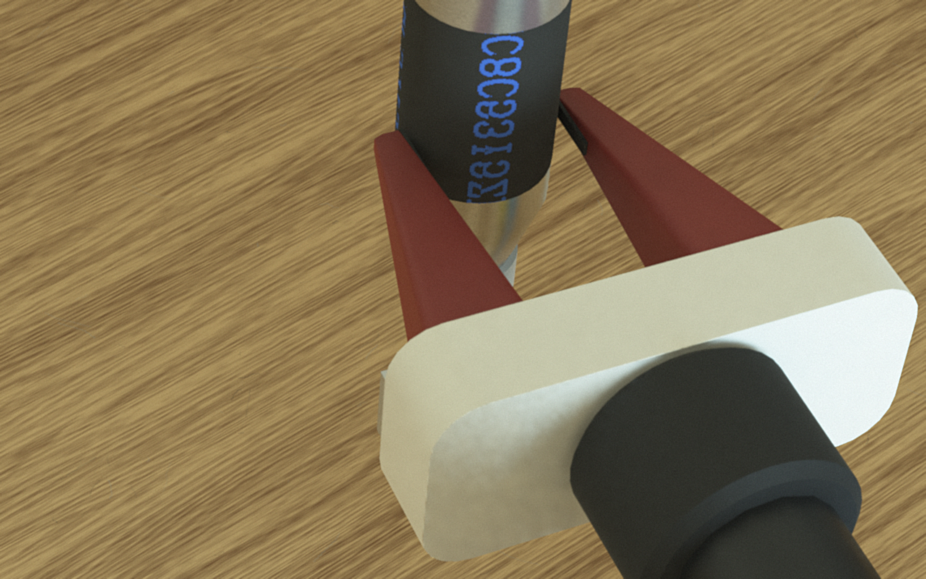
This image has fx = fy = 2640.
Input: How far apart, point to point, are the surface at [438, 279] and the bottle at pixel [485, 107]?
A. 5.4 centimeters
B. 3.0 centimeters
Output: A
Input: between the surface at [218, 356] and the surface at [438, 279] which is further from camera
A. the surface at [218, 356]
B. the surface at [438, 279]
Output: A
Input: need distance the surface at [443, 319] to the surface at [391, 58]
A. 170.7 centimeters
B. 36.2 centimeters
C. 60.7 centimeters
D. 101.8 centimeters
Output: C
Input: What's the depth to the bottle at pixel [485, 107]?
A. 45.6 centimeters
B. 66.7 centimeters
Output: B
